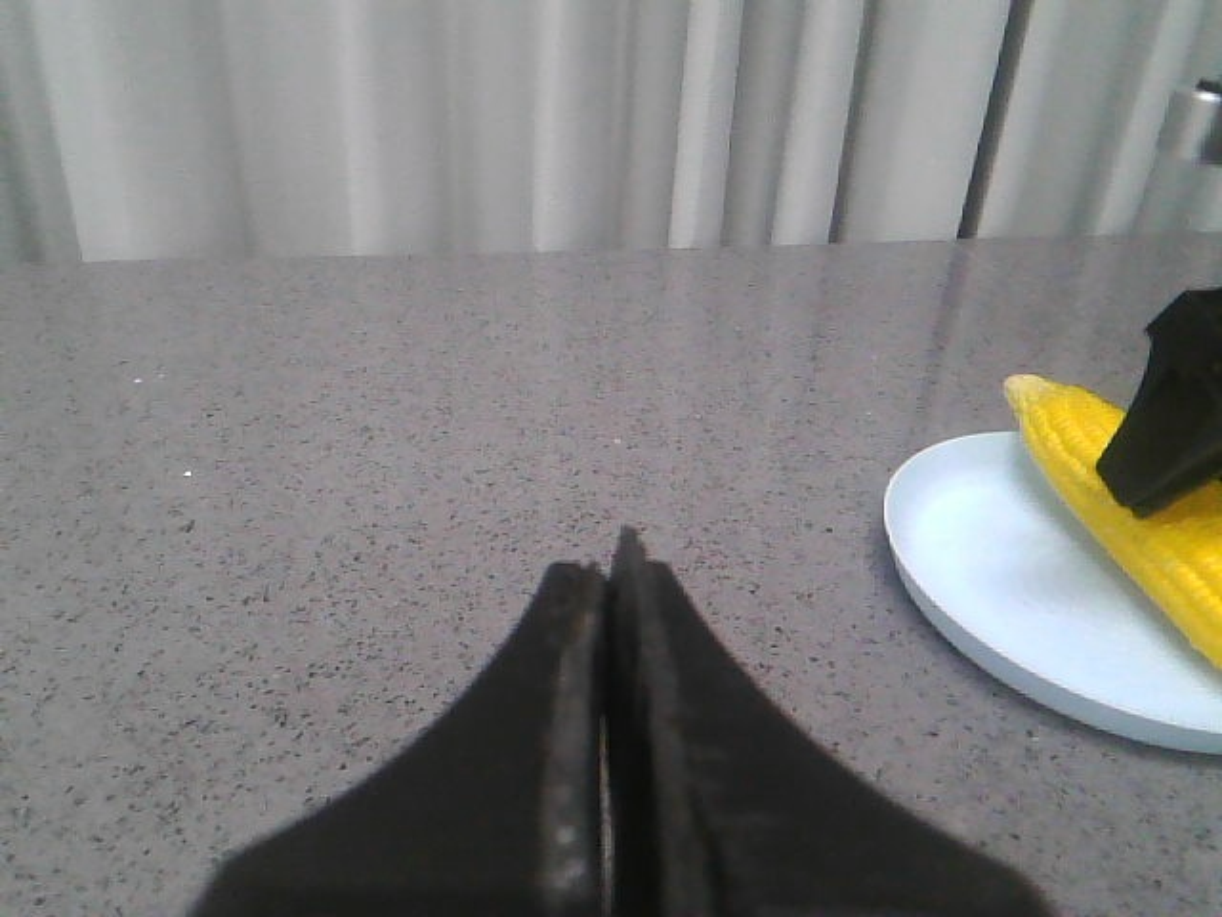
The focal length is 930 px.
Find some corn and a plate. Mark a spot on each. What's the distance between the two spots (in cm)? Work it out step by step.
Corn: pixel (1169, 549), depth: about 34.6 cm
Plate: pixel (999, 564), depth: about 38.6 cm
Difference across the image: about 4.7 cm
Depth difference = 38.6 - 34.6 = 4.0 cm
Straight-line distance = sqrt(difference across the image^2 + depth difference^2) = sqrt(4.7^2 + 4.0^2) = 6.2 cm
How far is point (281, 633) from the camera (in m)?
0.338
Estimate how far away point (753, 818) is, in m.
0.066
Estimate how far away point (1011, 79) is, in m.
0.716
